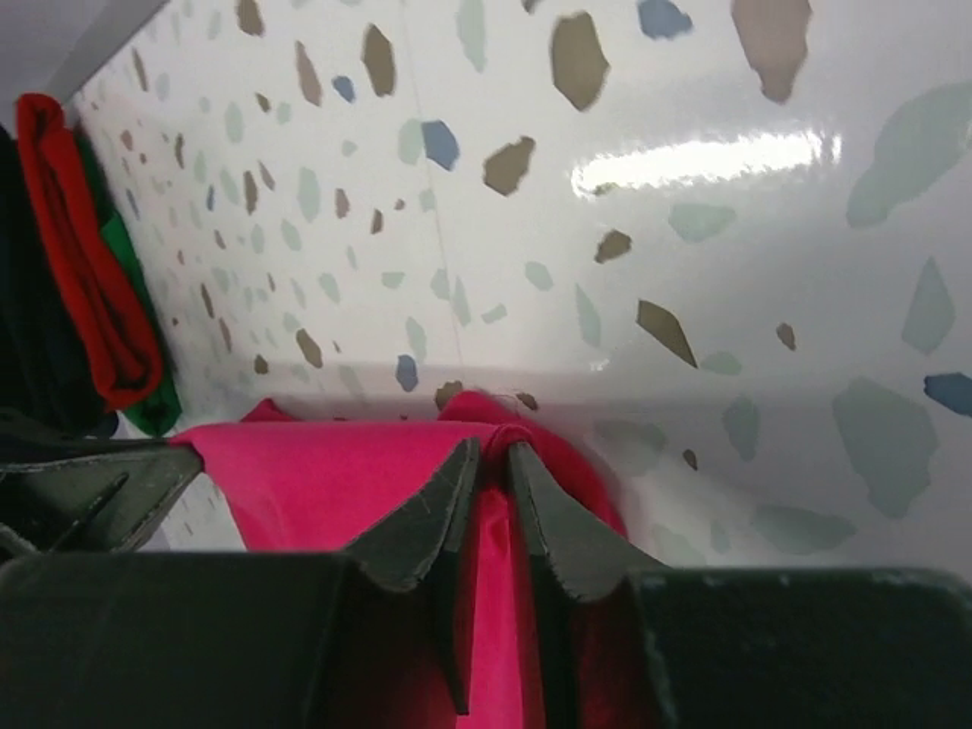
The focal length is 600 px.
**How far is the cloth @ (102, 304) beyond where the jaws currently end, along the gripper axis? Report lengths in centimetres. A rough figure will do. Spell it out.**
Twenty centimetres.

